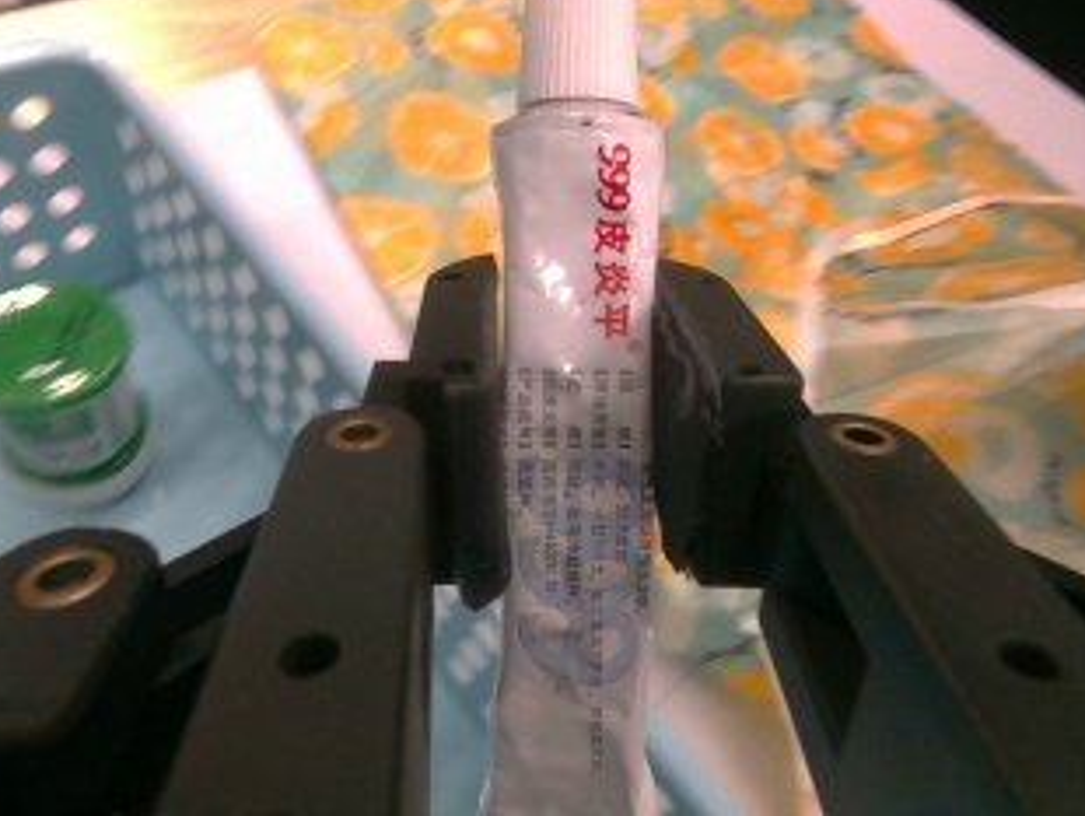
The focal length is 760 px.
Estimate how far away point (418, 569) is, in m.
0.06
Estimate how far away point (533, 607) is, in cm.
10.0
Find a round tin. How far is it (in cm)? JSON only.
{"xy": [40, 337], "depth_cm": 18.3}
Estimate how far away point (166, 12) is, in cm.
36.7
